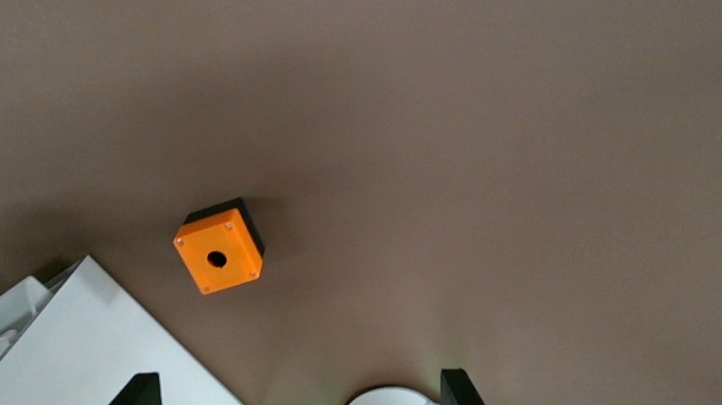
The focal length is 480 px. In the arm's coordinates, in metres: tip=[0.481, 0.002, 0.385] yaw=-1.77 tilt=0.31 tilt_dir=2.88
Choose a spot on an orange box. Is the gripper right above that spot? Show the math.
Orange box: at (217, 241)
Spot straight below the gripper: (326, 113)
Gap right in the image ≈ -0.120 m
Gap up in the image ≈ -0.124 m
Image right, in the arm's axes = (cos(yaw), sin(yaw)) = (cos(-1.77), sin(-1.77)) = (-0.198, -0.980)
Image up, in the arm's axes = (-sin(yaw), cos(yaw)) = (0.980, -0.198)
Move = gap right · image right + gap up · image up = -0.120 · (-0.198, -0.980) + (-0.124) · (0.980, -0.198) = (-0.098, 0.142) m
Goal = tip + move = (0.481, 0.002) + (-0.098, 0.142) = (0.383, 0.144) m
Length of the move = √((-0.098)² + 0.142²) = 0.173 m
Lined up (within 0.02 m)? 0.173 ≥ 0.02, so no
